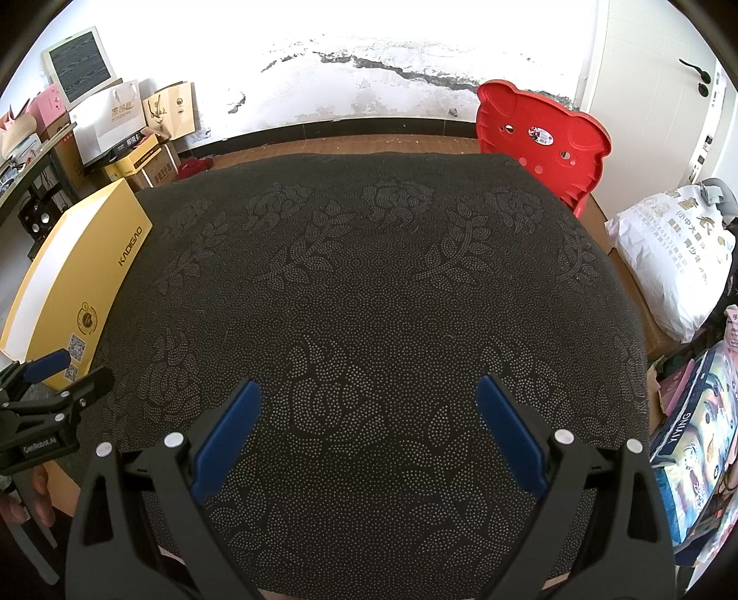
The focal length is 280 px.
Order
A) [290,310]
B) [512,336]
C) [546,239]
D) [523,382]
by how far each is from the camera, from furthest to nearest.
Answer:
[546,239] → [290,310] → [512,336] → [523,382]

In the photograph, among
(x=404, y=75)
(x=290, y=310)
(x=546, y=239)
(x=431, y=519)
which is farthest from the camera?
(x=404, y=75)

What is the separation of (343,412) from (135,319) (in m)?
0.286

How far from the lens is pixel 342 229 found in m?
0.318

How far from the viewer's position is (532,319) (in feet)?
0.799

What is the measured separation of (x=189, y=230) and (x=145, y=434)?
0.284 meters

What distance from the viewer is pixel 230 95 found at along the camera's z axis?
114.3cm

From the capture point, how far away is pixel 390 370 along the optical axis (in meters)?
0.225

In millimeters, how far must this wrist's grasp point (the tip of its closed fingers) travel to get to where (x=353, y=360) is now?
104

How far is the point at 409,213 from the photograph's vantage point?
1.087 feet

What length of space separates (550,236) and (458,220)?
129mm

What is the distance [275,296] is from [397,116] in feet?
4.888

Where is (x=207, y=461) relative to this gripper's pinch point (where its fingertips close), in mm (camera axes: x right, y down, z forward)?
(-49, 11, -66)

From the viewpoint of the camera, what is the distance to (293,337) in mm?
246

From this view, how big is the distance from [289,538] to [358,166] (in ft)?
1.510

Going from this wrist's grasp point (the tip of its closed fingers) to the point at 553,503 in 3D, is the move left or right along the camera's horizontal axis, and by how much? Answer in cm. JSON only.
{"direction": "right", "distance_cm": 4.2}

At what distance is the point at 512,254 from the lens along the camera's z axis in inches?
11.43

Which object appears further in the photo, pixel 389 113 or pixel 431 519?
pixel 389 113

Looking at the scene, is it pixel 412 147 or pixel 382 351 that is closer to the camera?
pixel 382 351

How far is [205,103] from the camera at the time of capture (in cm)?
114.6

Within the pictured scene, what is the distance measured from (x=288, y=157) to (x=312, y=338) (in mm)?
354

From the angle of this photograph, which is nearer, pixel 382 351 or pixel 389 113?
pixel 382 351

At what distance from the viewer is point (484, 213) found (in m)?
0.330

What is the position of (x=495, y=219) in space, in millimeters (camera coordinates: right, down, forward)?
(157, -104, 323)

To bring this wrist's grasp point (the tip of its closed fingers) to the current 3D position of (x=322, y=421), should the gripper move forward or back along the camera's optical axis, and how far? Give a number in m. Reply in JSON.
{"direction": "forward", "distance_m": 0.075}

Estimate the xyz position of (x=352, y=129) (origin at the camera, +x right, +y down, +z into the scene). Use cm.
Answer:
(-10.6, -97.9, 139.6)

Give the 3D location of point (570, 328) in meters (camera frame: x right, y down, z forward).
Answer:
(0.202, 0.027, 0.234)
